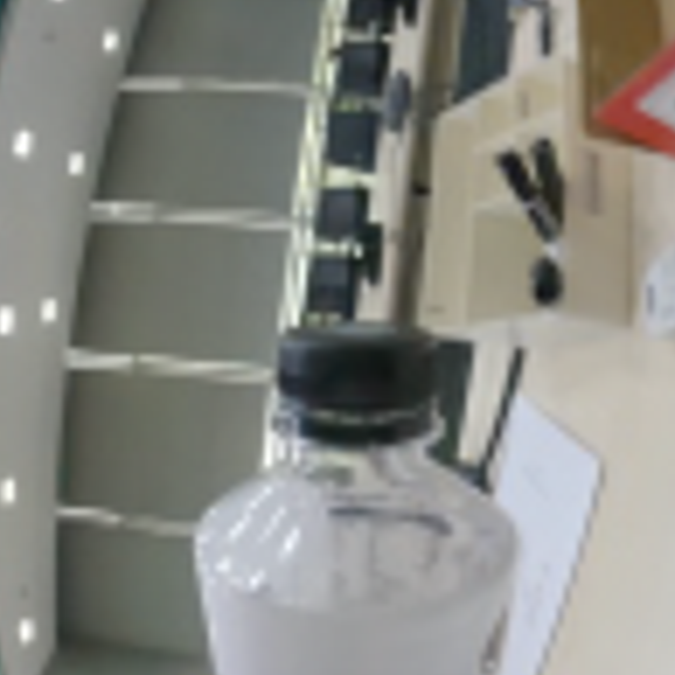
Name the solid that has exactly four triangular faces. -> A tetrahedron
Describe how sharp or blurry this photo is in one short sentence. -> The photo is blurry and low in detail throughout.
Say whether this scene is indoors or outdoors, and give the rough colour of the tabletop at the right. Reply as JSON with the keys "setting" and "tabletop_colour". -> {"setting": "indoors", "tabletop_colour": "pale beige"}
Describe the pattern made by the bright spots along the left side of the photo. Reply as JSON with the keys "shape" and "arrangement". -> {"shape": "small round or oval dots", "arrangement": "scattered, spaced apart"}
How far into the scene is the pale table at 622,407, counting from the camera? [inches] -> 15.3 inches.
